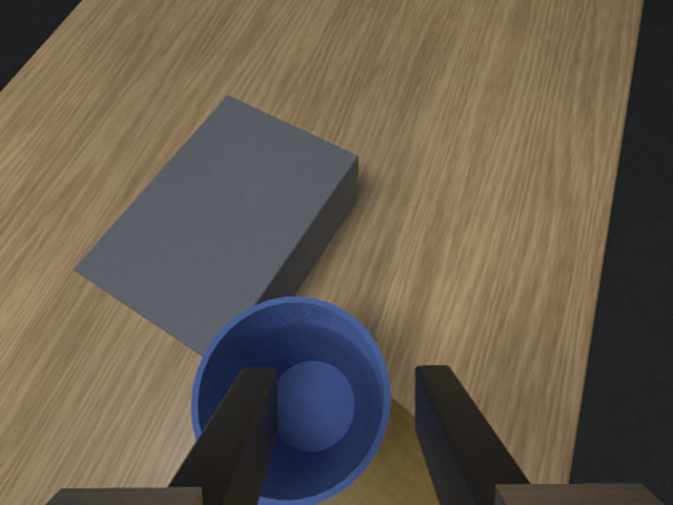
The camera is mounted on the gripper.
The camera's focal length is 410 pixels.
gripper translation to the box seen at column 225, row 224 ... 7.7 centimeters left, 4.7 centimeters up, 15.0 centimeters forward
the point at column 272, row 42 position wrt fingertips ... 7.2 centimeters left, 22.5 centimeters up, 31.7 centimeters forward
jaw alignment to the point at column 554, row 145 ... 18.0 centimeters right, 11.2 centimeters up
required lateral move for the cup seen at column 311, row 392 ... left
